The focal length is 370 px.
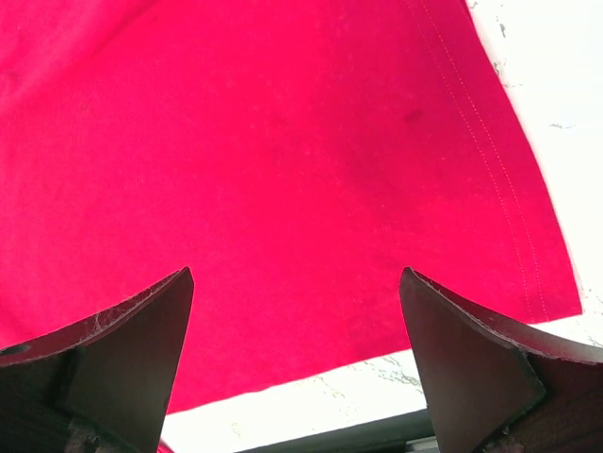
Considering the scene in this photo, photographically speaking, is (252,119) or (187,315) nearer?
(187,315)

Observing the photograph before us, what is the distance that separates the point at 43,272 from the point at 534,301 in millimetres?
418

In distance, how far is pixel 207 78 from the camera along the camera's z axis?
240mm

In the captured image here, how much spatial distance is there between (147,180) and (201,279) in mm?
87

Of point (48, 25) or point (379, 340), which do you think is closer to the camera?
point (379, 340)

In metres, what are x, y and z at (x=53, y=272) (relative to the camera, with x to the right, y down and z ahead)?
(-0.241, 0.044, 0.356)

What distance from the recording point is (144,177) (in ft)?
0.924

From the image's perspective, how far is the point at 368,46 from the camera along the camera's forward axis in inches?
7.99

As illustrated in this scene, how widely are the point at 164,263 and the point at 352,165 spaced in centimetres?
17.5

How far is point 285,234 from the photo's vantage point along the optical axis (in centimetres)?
25.4

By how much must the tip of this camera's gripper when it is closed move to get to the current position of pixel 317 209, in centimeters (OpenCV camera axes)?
(1.3, -3.3, 9.2)

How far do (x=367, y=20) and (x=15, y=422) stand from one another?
21.8 cm

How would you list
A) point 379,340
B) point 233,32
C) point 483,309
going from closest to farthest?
point 483,309 < point 233,32 < point 379,340

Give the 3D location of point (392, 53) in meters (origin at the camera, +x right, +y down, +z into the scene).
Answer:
(0.051, -0.095, 0.200)

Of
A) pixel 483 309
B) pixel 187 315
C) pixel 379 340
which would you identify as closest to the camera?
pixel 483 309

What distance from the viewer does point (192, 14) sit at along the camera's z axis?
0.232 m

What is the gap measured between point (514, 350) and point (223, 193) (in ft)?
0.720

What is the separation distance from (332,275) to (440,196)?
0.086 meters

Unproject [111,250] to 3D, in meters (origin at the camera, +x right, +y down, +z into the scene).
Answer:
(-0.163, 0.020, 0.317)

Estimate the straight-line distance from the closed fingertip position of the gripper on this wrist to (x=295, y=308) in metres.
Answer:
0.125

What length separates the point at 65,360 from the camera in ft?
0.226

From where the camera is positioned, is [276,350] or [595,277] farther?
[276,350]

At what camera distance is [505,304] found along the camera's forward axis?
0.705 ft

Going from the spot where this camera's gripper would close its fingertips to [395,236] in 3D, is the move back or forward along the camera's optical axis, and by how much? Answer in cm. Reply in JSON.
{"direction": "forward", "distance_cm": 7.8}

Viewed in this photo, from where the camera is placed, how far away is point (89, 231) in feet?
1.051

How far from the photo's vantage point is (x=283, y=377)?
0.952ft

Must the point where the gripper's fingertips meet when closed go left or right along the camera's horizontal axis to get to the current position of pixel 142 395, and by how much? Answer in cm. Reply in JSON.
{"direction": "left", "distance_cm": 4.2}
